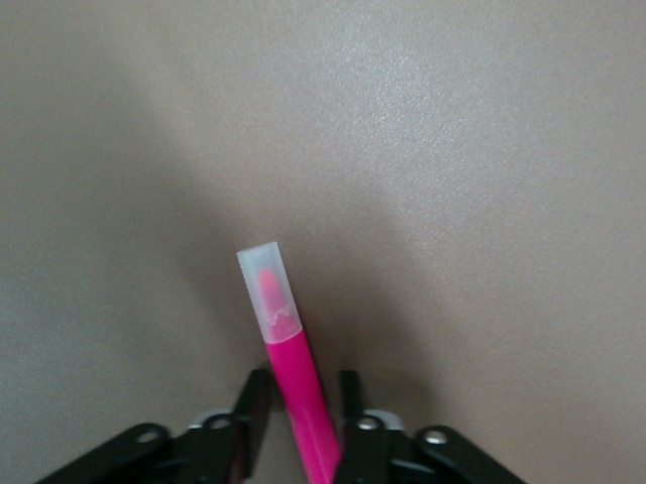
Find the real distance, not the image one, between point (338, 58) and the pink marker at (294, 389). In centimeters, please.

Around 12 cm.

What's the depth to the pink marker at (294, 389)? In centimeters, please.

Around 14 cm.

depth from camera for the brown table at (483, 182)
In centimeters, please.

Around 14 cm.

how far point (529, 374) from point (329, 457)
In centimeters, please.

Around 8 cm.

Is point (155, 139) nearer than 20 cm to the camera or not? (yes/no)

Yes.

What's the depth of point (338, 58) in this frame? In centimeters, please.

Around 14 cm.

